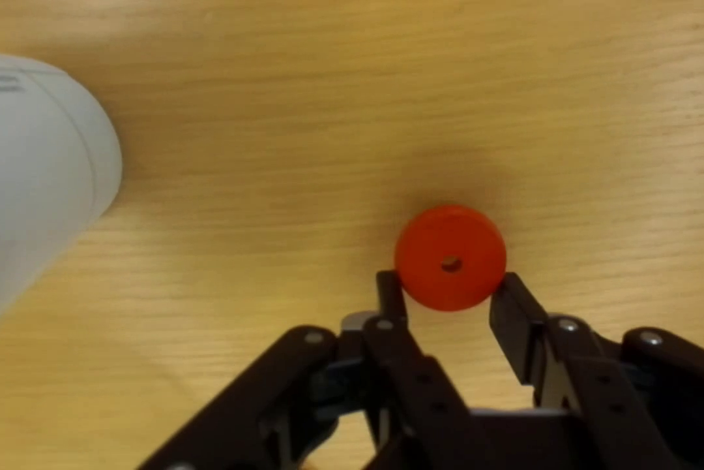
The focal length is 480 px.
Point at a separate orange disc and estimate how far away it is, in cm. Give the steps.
Location: (451, 255)
Opposite edges: (395, 257), (506, 257)
Size in the image = 506 - 395 = 111 px
Physical size ≈ 3.6 cm
Distance from the camera = focal length · physical size / size in the image = 480 · 3.6 / 111 = 15.6 cm
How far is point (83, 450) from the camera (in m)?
0.22
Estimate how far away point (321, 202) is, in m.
0.17
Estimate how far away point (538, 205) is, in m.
0.17
